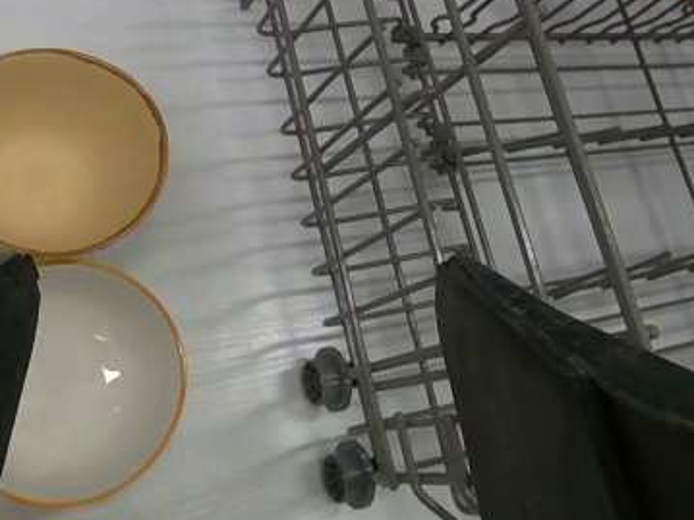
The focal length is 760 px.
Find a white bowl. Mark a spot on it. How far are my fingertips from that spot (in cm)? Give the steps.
Where the fingertips would meet: pixel (238, 265), depth ~ 14.9 cm
White bowl: pixel (101, 404), depth ~ 39.3 cm
Forward = object depth - fingertip depth = 39.3 - 14.9 = 24.4 cm
Right of the fingertips ~ -8.1 cm
Down from the fingertips ~ 9.9 cm
Total distance = sqrt(forward**2 + right**2 + down**2) = sqrt(24.4**2 + (-8.1)**2 + 9.9**2) = 27.5 cm
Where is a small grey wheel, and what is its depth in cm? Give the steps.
Position in the image: (350, 466)
Opposite edges: (348, 441), (348, 505)
Size in the image = 505 - 441 = 64 px
Actual size ~ 3.2 cm
Depth = focal length * actual size / size in the image = 760 * 3.2 / 64 = 38.0 cm
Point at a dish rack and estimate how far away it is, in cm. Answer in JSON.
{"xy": [509, 95], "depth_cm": 56.9}
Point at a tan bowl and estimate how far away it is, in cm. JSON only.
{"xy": [51, 142], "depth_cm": 42.2}
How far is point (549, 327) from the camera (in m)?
0.102
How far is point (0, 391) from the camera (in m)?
0.129
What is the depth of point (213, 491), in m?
0.399
